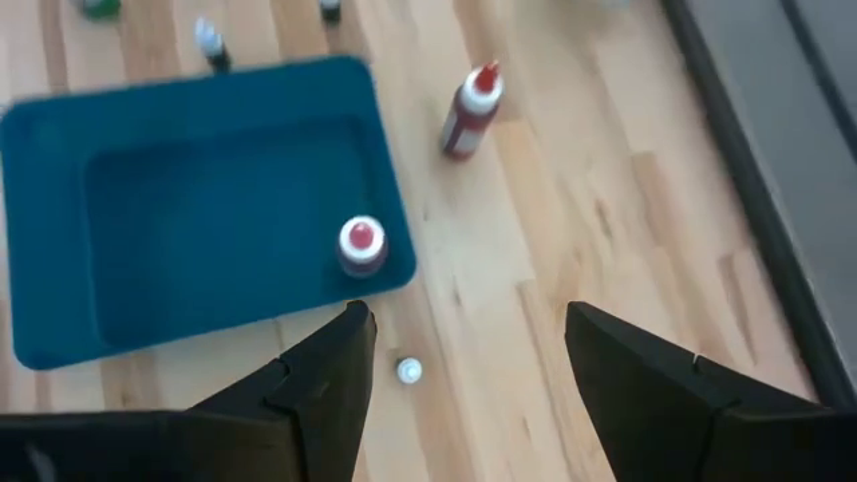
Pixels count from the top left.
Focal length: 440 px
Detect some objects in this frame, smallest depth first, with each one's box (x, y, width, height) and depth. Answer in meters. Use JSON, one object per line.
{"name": "red bottle with white cap", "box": [337, 216, 50, 62], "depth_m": 0.269}
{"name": "red bottle with white cap", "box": [441, 62, 62, 99], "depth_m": 0.312}
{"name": "small white bottle", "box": [396, 357, 27, 27], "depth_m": 0.331}
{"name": "blue plastic tray", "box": [0, 58, 415, 310], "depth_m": 0.353}
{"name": "small white bottle", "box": [194, 17, 38, 55], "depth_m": 0.354}

